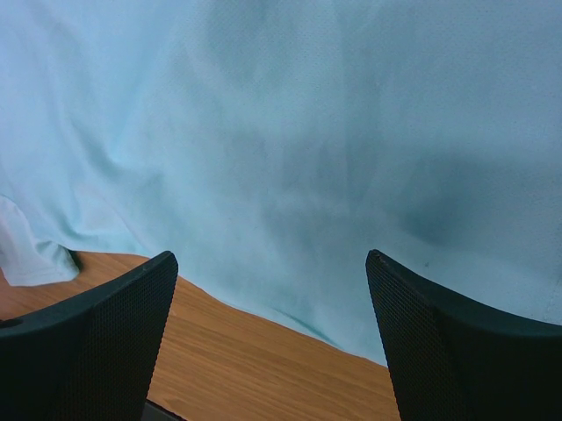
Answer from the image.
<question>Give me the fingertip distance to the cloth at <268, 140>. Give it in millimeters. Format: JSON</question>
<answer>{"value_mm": 67}</answer>
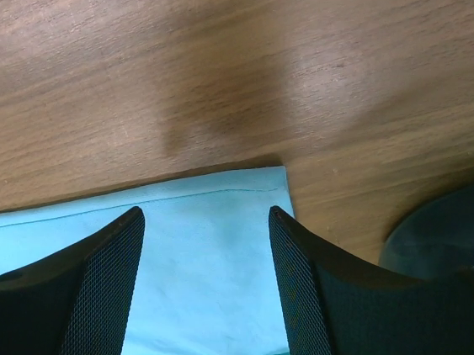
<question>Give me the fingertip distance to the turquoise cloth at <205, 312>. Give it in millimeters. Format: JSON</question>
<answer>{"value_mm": 126}</answer>
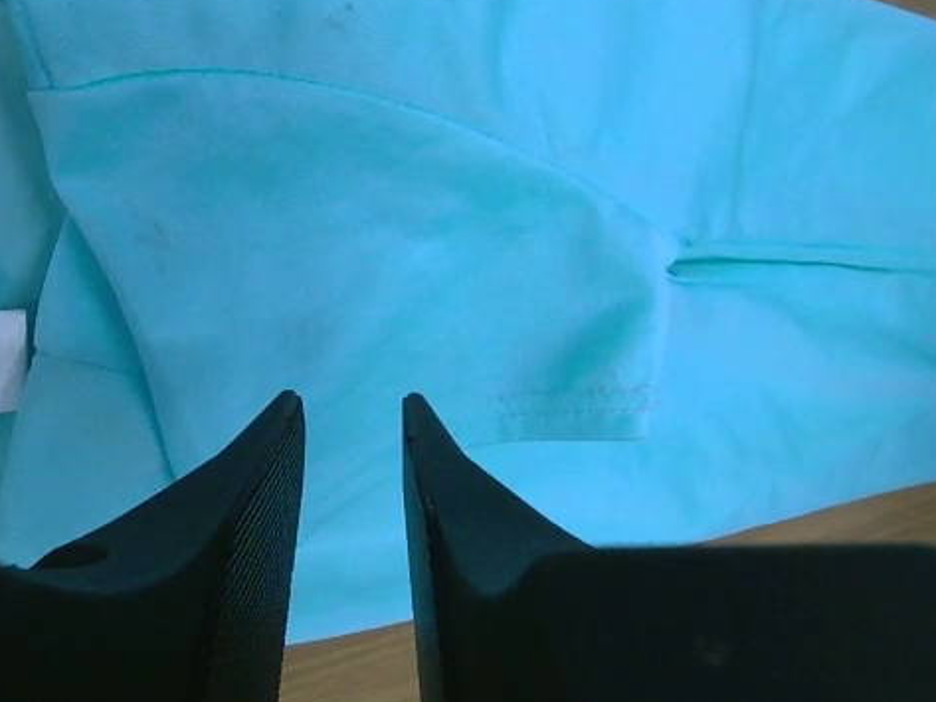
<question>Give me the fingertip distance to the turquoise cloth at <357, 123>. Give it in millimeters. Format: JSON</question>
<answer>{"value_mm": 74}</answer>
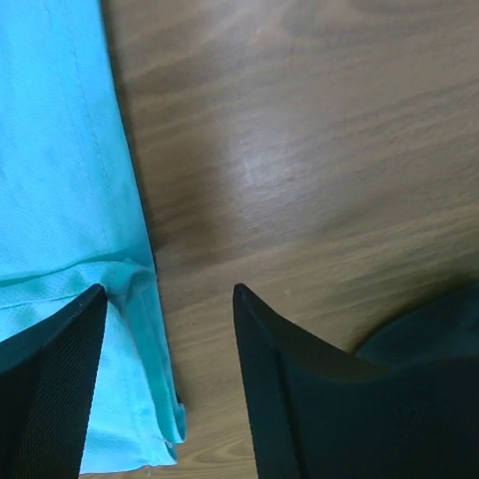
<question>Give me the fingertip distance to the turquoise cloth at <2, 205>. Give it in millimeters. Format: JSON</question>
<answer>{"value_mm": 72}</answer>
